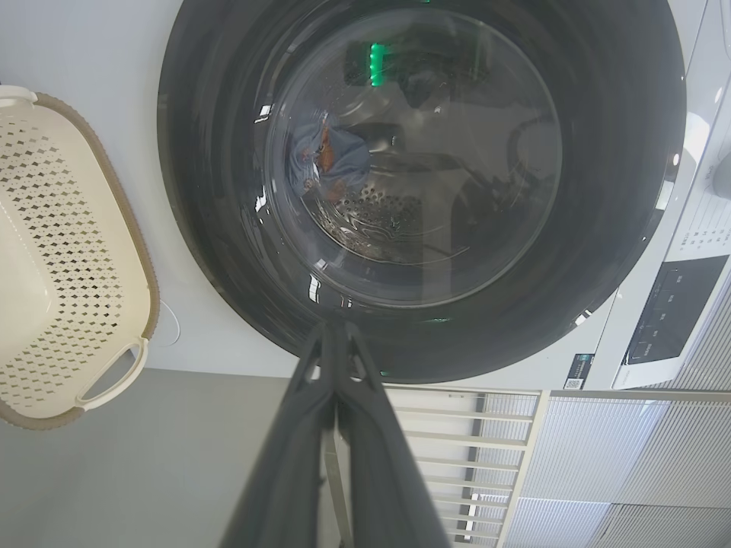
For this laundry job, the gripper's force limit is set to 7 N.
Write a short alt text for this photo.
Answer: A gripper in front of a washing machine's round door, with a cream perforated basket off to one side.
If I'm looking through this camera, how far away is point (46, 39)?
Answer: 13.1 inches
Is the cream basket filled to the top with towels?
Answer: No, it isn't.
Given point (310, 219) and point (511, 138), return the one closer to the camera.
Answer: Point (511, 138)
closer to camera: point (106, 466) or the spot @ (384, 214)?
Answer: The spot @ (384, 214)
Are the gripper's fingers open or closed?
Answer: The gripper looks closed, with its fingers together at the tips.
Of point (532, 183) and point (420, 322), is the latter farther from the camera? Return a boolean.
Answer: True
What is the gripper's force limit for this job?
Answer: 7 N
